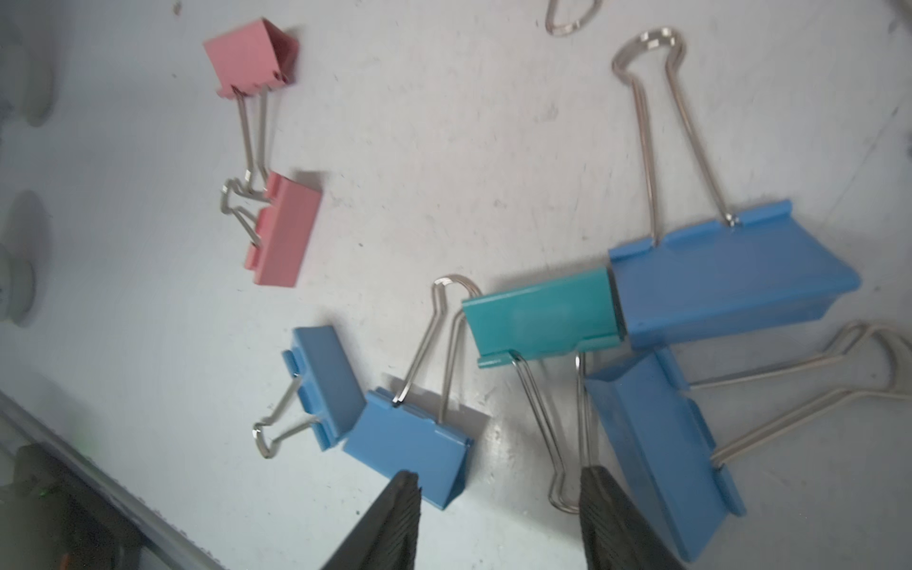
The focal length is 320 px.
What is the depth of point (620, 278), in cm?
9.6
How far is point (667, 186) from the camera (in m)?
0.100
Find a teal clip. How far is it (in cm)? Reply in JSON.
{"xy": [539, 312], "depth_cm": 10.4}
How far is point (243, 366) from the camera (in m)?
0.174
